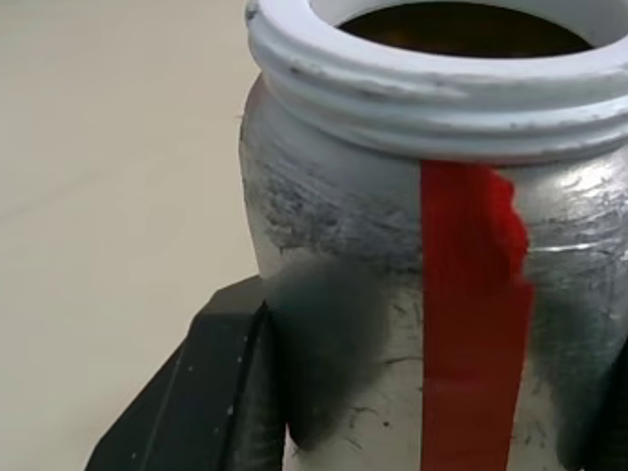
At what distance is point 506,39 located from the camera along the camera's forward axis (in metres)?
0.079

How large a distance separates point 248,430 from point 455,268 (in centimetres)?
2.6

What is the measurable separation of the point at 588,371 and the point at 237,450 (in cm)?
3.5

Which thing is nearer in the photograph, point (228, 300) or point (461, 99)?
point (461, 99)

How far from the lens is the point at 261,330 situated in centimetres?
7.9

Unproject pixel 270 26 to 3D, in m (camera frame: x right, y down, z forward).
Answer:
(-0.004, -0.018, 0.064)

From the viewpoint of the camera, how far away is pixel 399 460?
0.075 m

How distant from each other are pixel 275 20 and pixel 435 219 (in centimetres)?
2.2

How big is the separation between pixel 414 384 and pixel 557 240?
0.020 meters

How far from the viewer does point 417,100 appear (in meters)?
0.056

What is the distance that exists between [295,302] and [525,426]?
0.026 m

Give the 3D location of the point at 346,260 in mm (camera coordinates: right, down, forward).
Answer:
(3, 2, 64)

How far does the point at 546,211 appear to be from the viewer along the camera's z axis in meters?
0.059

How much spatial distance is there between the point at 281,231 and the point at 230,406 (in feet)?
0.055

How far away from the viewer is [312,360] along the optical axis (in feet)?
0.246

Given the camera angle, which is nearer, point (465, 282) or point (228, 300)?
point (465, 282)

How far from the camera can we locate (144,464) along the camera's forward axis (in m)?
0.063

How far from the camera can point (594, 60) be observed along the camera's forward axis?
5.7 cm

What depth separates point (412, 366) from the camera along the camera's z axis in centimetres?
6.7

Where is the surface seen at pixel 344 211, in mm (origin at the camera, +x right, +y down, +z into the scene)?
(3, -2, 63)
